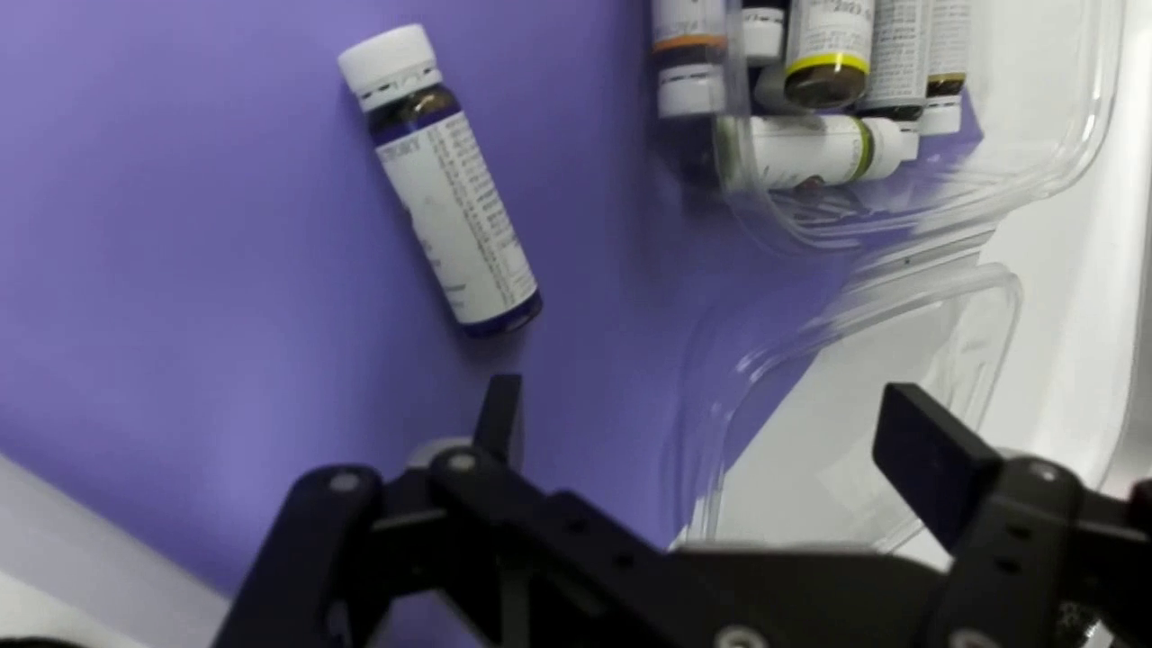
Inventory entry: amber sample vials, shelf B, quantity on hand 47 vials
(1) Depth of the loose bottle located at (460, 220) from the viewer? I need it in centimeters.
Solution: 16.4
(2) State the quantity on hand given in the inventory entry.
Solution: 47 vials
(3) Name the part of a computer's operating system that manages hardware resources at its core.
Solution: The kernel
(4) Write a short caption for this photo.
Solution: Gripper near small vials and clear containers
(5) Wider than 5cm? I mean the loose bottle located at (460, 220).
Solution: No.
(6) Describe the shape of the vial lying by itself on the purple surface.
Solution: It is a slim cylinder with a short, round cap at one end.
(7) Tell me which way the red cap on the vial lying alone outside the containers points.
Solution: The cap is white, and it points to the upper left.
